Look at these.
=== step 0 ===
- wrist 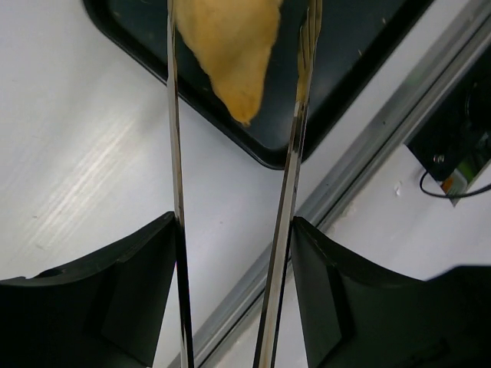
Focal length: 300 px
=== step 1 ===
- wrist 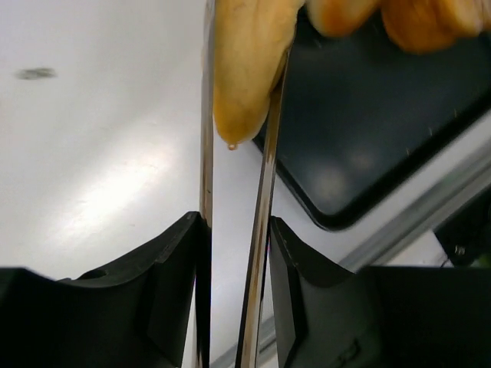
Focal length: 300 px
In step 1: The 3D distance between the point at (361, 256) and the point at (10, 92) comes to 45.1 cm.
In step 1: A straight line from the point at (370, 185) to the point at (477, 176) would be 17.7 cm long.
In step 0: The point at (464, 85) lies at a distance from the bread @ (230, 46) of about 28.3 cm.
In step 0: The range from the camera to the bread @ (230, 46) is 23.1 cm.
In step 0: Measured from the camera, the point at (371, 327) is 5.6 cm away.
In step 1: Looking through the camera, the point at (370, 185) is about 38.9 cm away.
